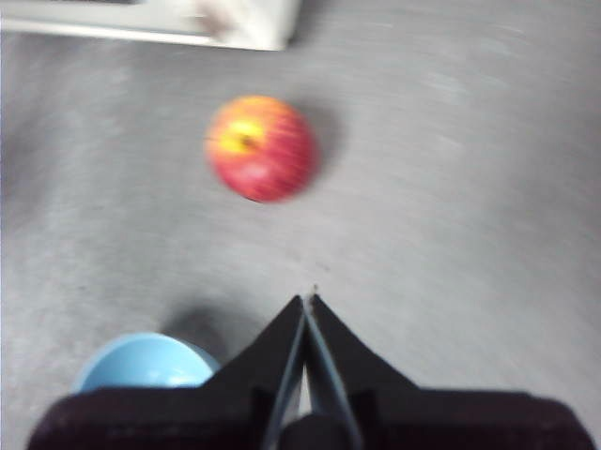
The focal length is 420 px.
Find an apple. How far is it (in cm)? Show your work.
Pixel: (260, 147)
Opposite edges: (235, 193), (288, 105)
Size in the image = sqrt((288 - 235)^2 + (193 - 105)^2) = 103 px
Real size ≈ 7.1 cm
Depth = focal length * real size / size in the image = 420 * 7.1 / 103 = 29.0 cm
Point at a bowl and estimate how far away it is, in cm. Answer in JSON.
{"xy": [144, 364], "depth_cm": 32.2}
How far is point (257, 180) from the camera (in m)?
0.28
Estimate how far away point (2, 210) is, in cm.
41.7
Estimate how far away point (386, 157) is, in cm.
32.1
